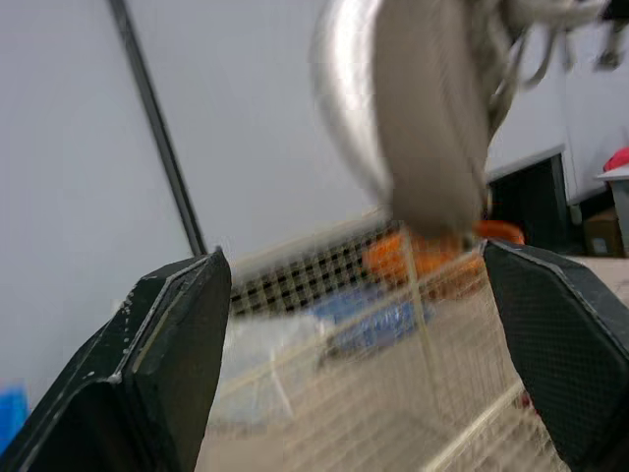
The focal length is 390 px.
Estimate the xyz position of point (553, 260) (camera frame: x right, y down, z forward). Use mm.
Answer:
(47, 5, 76)

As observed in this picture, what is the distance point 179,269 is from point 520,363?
0.251 feet

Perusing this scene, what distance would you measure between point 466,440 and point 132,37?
78.1cm

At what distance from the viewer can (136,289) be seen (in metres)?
0.070

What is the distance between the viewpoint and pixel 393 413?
1.320 feet

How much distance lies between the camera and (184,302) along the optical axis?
0.070m

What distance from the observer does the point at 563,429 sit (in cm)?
7.1

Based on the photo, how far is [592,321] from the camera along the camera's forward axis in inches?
2.42

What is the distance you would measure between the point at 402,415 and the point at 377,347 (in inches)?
5.29

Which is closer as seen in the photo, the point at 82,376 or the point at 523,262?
the point at 82,376

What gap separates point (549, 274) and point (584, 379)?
0.73 inches

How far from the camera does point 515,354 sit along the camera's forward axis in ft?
0.284

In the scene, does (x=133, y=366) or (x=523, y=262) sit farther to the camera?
(x=523, y=262)

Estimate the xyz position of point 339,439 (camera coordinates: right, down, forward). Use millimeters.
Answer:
(21, 206, 383)

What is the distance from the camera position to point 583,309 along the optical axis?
0.209ft

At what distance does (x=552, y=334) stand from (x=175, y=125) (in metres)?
0.754

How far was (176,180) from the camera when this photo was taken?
718 millimetres

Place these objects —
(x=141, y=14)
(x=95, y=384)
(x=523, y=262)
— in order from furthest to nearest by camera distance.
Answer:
1. (x=141, y=14)
2. (x=523, y=262)
3. (x=95, y=384)

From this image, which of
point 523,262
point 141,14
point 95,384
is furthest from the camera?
point 141,14

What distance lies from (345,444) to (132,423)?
14.43 inches

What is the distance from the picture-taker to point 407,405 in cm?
40.8

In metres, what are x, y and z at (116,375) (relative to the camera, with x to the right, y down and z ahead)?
(-0.030, 0.021, 0.056)

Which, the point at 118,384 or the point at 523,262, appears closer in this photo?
the point at 118,384
